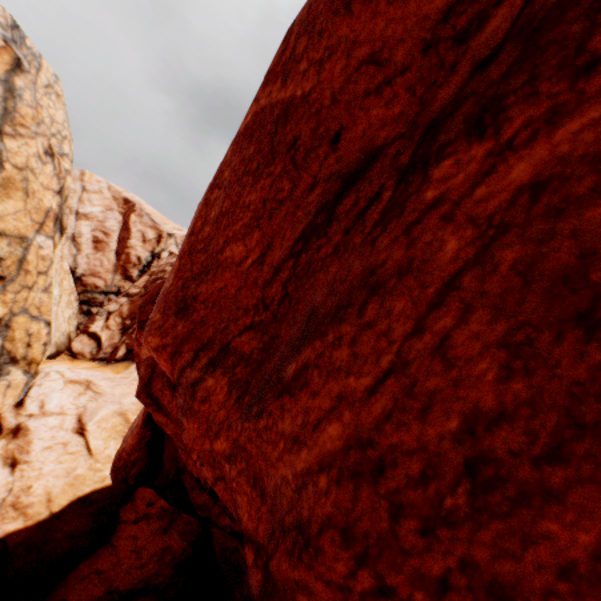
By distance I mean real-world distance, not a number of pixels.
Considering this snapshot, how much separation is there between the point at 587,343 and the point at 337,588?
56.4 inches

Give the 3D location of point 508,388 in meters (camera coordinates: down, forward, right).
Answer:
(0.33, 1.62, 0.78)

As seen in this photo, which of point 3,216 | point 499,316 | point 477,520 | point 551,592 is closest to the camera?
point 551,592

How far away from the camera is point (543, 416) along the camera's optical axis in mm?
1509

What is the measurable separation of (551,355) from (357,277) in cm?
105

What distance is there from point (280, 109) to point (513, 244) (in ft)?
7.17

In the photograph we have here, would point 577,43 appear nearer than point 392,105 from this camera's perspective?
Yes

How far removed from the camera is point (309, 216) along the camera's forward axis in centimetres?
299

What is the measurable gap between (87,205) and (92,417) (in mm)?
25955

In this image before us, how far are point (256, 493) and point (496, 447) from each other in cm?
162

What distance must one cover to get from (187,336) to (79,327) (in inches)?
1337

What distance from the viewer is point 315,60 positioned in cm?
308

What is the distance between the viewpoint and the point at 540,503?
1461 mm

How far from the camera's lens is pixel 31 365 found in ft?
66.6

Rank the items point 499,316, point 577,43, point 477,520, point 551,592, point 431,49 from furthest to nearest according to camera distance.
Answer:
1. point 431,49
2. point 577,43
3. point 499,316
4. point 477,520
5. point 551,592

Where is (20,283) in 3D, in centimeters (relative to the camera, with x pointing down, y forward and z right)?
(-78, 1931, -1280)

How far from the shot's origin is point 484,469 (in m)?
1.61

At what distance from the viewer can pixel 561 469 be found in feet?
4.72

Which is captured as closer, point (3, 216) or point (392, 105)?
point (392, 105)

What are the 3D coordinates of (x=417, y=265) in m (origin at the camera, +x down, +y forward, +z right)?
(-0.17, 2.11, 0.58)

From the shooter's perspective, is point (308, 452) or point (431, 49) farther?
point (431, 49)

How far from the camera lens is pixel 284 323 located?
121 inches

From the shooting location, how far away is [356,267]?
2419 millimetres
